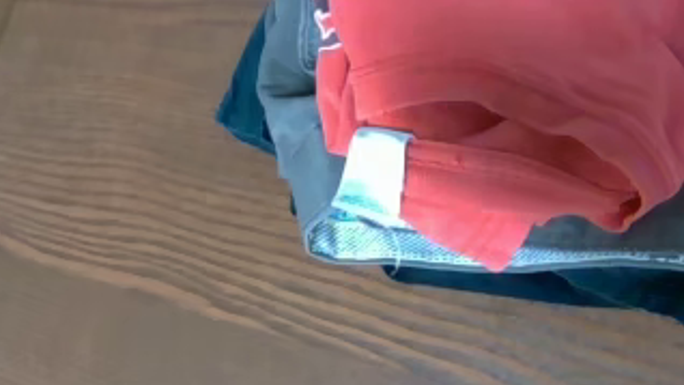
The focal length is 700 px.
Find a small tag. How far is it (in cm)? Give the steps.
Pixel: (373, 175)
Edges: (370, 219), (375, 129)
Size in the image = √((375 - 370)² + (219 - 129)²) = 90 px
True size ≈ 3.6 cm
Distance from the camera = focal length × true size / size in the image = 700 × 3.6 / 90 = 28.0 cm
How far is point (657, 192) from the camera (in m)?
0.252
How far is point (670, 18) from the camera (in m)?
0.262
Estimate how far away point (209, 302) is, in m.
0.433
